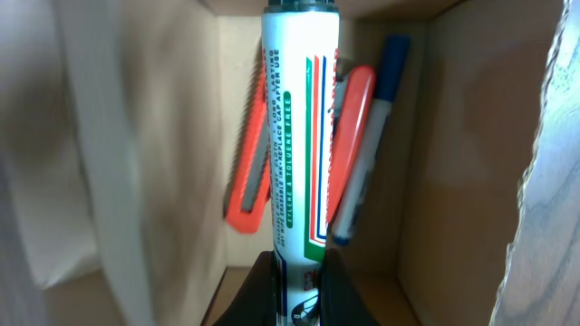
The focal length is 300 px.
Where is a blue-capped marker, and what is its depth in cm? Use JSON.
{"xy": [393, 60], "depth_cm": 17.4}
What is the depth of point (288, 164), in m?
0.067
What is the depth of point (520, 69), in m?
0.102
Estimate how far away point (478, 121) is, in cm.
12.6
